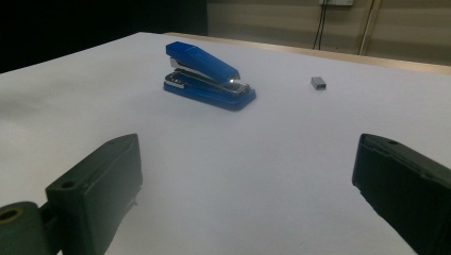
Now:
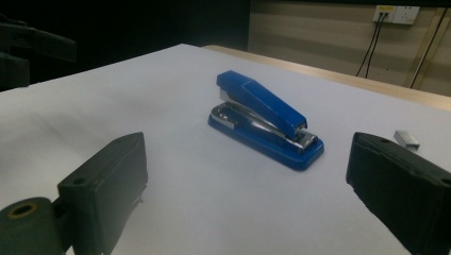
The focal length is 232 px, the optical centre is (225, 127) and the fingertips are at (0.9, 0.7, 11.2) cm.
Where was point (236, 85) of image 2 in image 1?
[181, 51]
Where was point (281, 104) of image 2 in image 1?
[218, 62]
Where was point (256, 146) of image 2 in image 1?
[202, 98]
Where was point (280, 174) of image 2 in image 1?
[220, 116]
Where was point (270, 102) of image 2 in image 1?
[209, 61]
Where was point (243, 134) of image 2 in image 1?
[190, 90]
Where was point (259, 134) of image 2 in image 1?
[203, 89]
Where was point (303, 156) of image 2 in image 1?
[238, 99]
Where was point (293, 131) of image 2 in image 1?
[227, 80]
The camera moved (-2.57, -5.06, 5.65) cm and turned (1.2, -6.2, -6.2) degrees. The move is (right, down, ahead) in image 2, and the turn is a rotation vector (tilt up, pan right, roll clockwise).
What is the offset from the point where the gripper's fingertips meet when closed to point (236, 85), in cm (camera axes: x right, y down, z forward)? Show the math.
In image 1: (181, 51)
Lens distortion: small
Without the rotation = (181, 51) rotated by (-1.2, 6.2, 6.2) degrees = (215, 54)
Disparity in y = 54 - 85 = -31 px
Pixels from centre = 54 - 127 = -73 px
Depth = (focal length · move down - pixels from centre · move ahead) / disparity = (232 · (-5.06) - (-73) · 5.65) / (-31) = (-1173.92 - (-412.45)) / (-31) = -761.47 / (-31) = 24.6 cm
Right of the camera = (x - centre x) · depth / focal length = (236 - 225) · 24.6 / 232 = 1.2 cm
Down from the camera = (y - centre y) · depth / focal length = (85 - 127) · 24.6 / 232 = -4.5 cm
From the fingertips = (right, down, depth) - fingertips = (1.2, -4.5, 24.6) - (0.9, 0.7, 11.2) = (0.3, -5.2, 13.4) cm
If I closed now, would that point be between the fingertips? no
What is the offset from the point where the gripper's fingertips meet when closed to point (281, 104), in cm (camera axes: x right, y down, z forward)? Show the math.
In image 1: (218, 62)
Lens distortion: small
Without the rotation = (218, 62) rotated by (-1.2, 6.2, 6.2) degrees = (250, 68)
Disparity in y = 68 - 104 = -36 px
Pixels from centre = 68 - 127 = -59 px
Depth = (focal length · move down - pixels from centre · move ahead) / disparity = (232 · (-5.06) - (-59) · 5.65) / (-36) = (-1173.92 - (-333.35)) / (-36) = -840.57 / (-36) = 23.3 cm
Right of the camera = (x - centre x) · depth / focal length = (281 - 225) · 23.3 / 232 = 5.6 cm
Down from the camera = (y - centre y) · depth / focal length = (104 - 127) · 23.3 / 232 = -2.3 cm
From the fingertips = (right, down, depth) - fingertips = (5.6, -2.3, 23.3) - (0.9, 0.7, 11.2) = (4.7, -3.0, 12.1) cm
If I closed now, would that point be between the fingertips? no
